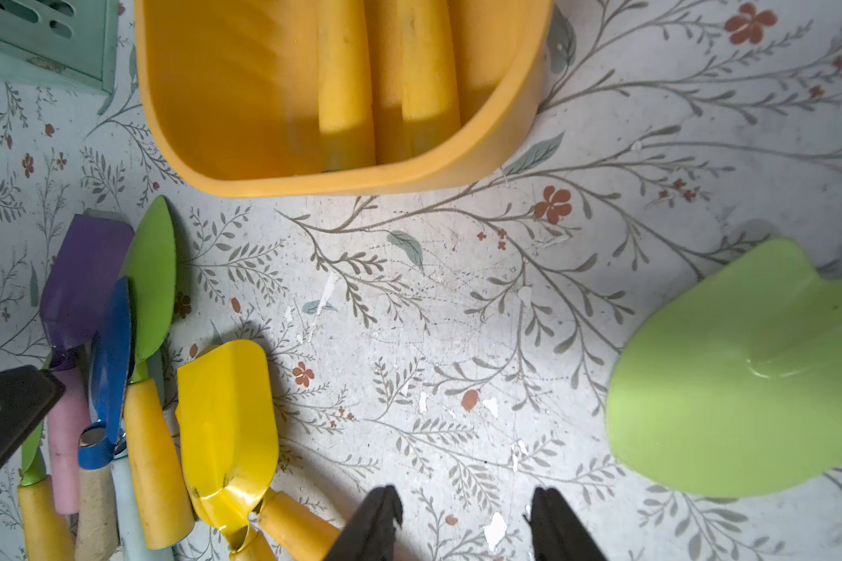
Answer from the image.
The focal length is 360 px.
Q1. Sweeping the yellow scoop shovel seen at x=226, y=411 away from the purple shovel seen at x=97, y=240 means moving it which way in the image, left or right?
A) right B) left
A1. A

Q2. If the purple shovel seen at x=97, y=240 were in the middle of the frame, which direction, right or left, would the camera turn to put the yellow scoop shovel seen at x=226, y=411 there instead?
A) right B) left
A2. A

